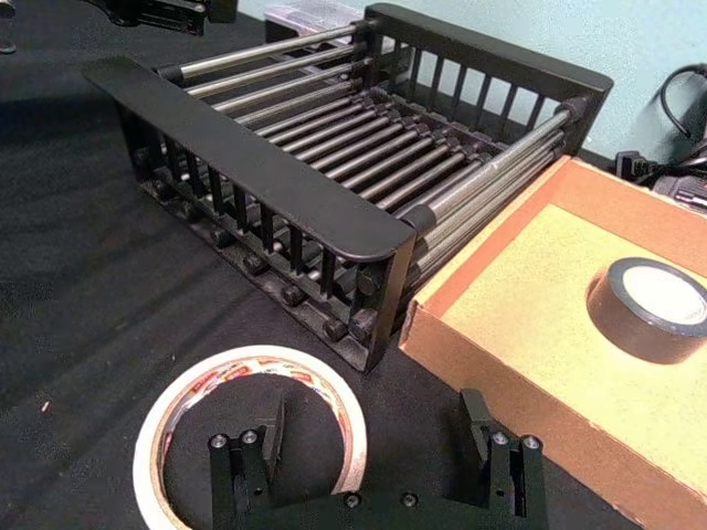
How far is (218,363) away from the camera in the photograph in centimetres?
20.2

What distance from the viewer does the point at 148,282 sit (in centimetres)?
24.4

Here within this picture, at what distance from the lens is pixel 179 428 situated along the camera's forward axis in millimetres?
188

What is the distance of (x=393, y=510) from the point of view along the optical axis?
11.6cm

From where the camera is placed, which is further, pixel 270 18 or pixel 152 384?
pixel 270 18

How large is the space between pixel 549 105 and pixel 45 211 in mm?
431

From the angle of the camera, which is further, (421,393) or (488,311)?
(488,311)

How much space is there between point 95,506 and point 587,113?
35.3 cm

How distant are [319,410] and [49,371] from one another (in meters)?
0.13

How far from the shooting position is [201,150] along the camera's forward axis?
18.7 cm

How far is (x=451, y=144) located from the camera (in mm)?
365

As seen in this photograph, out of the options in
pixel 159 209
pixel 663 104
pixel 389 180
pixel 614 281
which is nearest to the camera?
pixel 614 281

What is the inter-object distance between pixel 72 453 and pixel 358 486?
0.12 m

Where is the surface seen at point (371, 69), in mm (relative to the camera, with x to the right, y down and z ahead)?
(14, -190, 405)

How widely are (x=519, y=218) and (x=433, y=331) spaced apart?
4.90 inches

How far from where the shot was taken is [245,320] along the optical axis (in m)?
0.23

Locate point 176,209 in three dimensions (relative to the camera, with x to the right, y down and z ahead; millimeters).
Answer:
(-119, -41, 287)

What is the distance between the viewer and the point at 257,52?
308 mm

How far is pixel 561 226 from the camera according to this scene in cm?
31.8

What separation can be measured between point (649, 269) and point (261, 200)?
22.4cm

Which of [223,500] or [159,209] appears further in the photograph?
[159,209]

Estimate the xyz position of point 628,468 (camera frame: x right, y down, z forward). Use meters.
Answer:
(0.104, 0.076, 0.165)

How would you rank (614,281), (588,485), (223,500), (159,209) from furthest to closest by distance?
(159,209)
(614,281)
(588,485)
(223,500)
